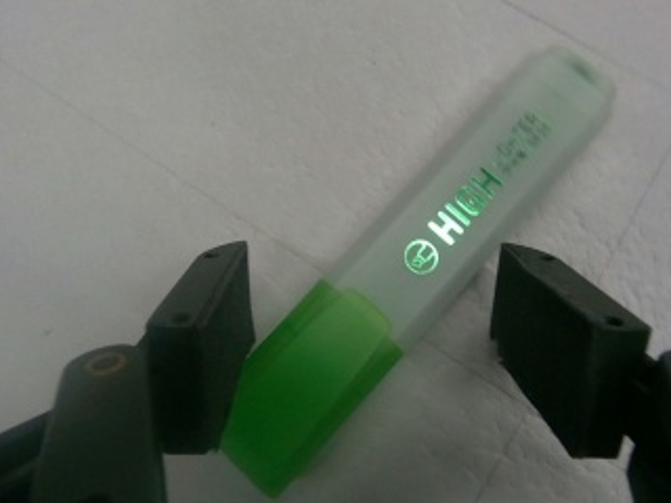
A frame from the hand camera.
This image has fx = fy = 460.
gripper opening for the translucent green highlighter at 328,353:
2.3 centimetres
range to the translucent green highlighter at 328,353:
8.9 centimetres
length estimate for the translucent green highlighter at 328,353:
11.6 centimetres
